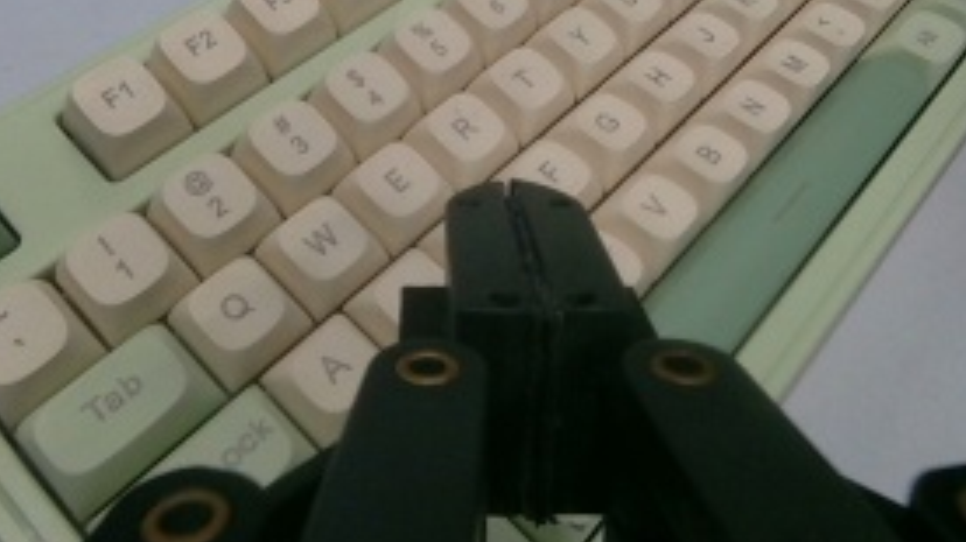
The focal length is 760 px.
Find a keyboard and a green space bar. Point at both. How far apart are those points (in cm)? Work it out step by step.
Keyboard: at (687, 15), depth: about 18.0 cm
Green space bar: at (719, 291), depth: about 14.0 cm
Offset in the image plane: about 6.1 cm
Depth offset = 18.0 - 14.0 = 4.0 cm
Total distance = sqrt(offset in the image plane^2 + depth offset^2) = sqrt(6.1^2 + 4.0^2) = 7.3 cm
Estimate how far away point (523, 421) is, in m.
0.074
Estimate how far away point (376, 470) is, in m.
0.056
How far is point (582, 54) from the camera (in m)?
0.165
